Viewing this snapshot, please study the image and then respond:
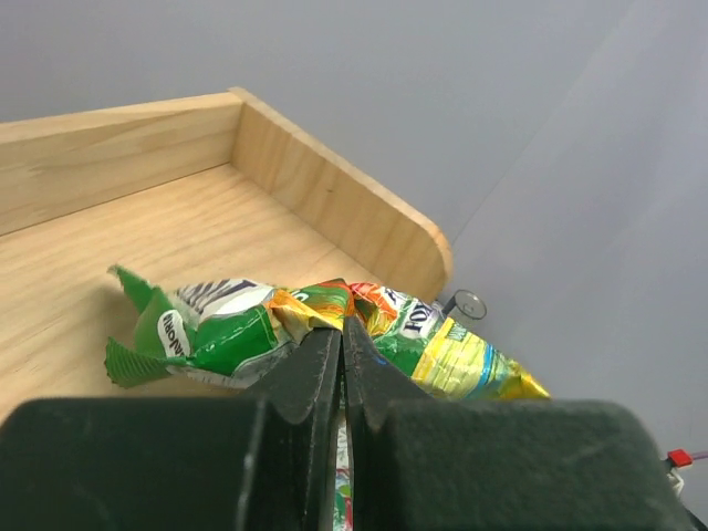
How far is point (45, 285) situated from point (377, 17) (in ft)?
1.41

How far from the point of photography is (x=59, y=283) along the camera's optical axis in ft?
0.67

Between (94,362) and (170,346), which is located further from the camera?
(94,362)

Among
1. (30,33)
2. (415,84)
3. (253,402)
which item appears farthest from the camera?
(415,84)

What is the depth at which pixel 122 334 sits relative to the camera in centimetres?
20.0

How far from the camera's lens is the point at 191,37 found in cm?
37.4

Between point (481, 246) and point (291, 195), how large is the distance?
73.4cm

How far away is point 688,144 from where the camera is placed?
0.66m

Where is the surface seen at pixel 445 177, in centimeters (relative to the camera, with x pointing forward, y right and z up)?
(78.1, 18.0, 16.6)

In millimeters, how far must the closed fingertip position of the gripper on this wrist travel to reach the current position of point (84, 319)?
128

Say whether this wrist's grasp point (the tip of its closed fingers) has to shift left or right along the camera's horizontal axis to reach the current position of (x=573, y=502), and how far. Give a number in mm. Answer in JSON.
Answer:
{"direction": "right", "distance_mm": 17}

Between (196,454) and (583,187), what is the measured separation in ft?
2.91

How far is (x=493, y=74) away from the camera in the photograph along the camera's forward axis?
0.66 m

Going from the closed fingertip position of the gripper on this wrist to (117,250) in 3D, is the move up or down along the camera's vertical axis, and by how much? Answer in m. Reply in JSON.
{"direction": "up", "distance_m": 0.028}

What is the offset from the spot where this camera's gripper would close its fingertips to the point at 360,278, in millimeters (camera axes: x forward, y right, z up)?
(143, 11, 12)

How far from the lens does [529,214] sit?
86.5 cm

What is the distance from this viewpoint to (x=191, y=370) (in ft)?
0.43

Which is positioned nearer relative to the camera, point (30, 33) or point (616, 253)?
point (30, 33)

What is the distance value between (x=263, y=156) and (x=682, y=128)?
0.69 metres

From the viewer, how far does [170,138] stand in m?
0.26

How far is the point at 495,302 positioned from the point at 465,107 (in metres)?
0.46

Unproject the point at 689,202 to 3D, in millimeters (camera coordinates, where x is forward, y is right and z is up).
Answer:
(669, 538, 104)

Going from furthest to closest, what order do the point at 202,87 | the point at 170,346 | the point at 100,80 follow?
the point at 202,87 > the point at 100,80 > the point at 170,346

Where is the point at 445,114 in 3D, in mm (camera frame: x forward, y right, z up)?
(657, 152, 235)

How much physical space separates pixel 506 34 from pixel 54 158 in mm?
615

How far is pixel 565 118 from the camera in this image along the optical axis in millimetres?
783

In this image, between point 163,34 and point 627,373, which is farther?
point 627,373
